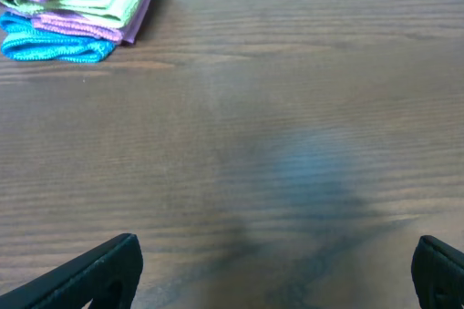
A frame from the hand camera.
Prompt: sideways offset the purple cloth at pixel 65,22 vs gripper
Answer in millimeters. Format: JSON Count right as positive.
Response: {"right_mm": -191}

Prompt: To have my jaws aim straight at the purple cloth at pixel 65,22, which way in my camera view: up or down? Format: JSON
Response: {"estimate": "up"}

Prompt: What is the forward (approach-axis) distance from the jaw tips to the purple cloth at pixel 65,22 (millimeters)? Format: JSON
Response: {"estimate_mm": 219}

